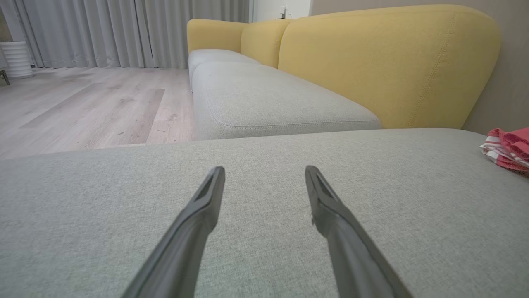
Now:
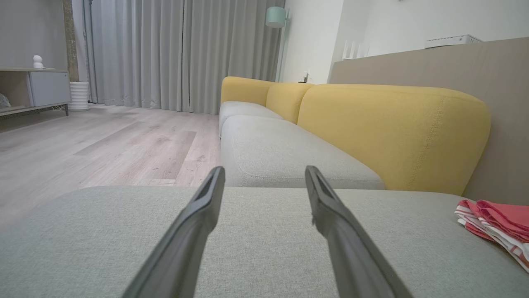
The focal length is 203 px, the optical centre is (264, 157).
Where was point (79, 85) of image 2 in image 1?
[14, 46]
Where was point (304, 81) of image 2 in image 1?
[282, 17]
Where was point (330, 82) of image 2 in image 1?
[312, 14]
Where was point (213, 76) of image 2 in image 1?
[176, 23]
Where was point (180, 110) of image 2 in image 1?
[143, 66]
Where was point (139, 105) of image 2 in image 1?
[94, 64]
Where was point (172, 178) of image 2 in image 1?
[141, 142]
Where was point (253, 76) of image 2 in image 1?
[222, 18]
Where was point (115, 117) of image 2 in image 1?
[66, 80]
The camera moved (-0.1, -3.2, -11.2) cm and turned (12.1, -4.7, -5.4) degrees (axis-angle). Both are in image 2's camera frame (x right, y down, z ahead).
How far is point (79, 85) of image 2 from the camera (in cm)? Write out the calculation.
Match in image 1: (14, 46)
Lens distortion: too large to triangulate
Estimated depth ≈ 236.3 cm
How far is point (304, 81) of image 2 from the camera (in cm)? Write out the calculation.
Match in image 1: (282, 17)
Lens distortion: small
Corrected for the turn = (282, 17) rotated by (-12.1, 4.7, 5.4) degrees = (306, 74)
Parallax in y = 74 − 81 = -7 px, too small to triangulate
Estimated depth ≈ 234.3 cm
